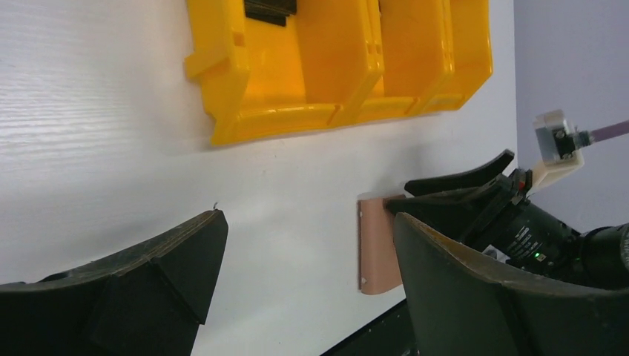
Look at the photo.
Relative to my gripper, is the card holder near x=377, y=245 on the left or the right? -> Right for the card holder near x=377, y=245.
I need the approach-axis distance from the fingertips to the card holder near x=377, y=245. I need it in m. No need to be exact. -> Approx. 0.09 m.
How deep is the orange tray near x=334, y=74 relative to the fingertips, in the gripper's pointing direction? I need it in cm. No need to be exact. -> Approx. 16 cm.
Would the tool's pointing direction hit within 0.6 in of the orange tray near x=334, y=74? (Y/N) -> N.
